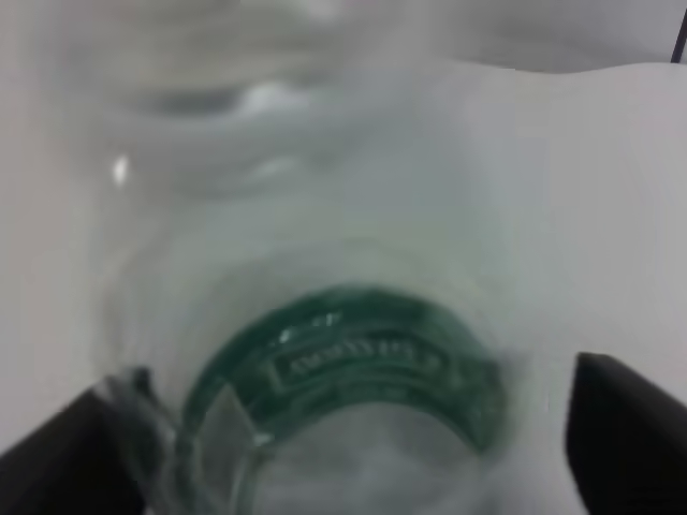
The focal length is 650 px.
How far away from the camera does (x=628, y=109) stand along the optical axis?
317 millimetres

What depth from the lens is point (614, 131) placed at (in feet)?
1.02
